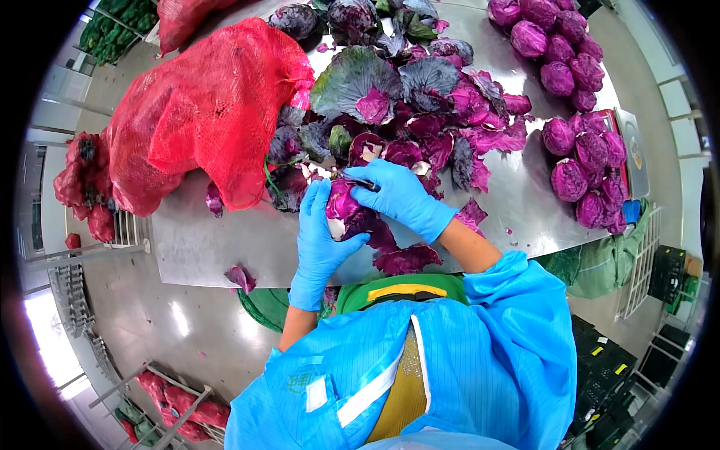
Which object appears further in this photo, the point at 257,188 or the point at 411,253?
the point at 411,253

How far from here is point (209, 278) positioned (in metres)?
0.493

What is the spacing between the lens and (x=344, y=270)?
2.103ft

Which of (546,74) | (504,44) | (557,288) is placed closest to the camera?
(557,288)

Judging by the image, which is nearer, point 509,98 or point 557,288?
point 557,288

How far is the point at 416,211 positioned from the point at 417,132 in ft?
0.662

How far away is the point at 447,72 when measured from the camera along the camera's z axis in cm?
36.1

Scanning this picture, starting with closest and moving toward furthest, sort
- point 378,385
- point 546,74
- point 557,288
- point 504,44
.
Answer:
point 378,385, point 557,288, point 546,74, point 504,44

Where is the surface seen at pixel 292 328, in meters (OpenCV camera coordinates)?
(-0.126, 0.183, 0.347)

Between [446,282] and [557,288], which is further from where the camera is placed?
[446,282]

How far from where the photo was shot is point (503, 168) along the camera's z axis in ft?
1.475

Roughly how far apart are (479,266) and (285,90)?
51.5 centimetres

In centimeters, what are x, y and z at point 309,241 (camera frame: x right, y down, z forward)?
(-8.8, 3.2, 34.9)

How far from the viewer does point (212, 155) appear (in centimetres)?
27.6

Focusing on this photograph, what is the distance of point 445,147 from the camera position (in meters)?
0.422

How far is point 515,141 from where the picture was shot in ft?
1.368

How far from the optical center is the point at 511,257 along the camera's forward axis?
283 mm

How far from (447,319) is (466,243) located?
126 mm

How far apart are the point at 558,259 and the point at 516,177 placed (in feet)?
2.281

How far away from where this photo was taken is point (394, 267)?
46.1 cm

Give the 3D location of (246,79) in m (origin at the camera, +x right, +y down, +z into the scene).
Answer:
(-0.217, -0.254, 0.317)

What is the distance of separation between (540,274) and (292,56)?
62.4 cm

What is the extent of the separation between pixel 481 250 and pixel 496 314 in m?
0.096
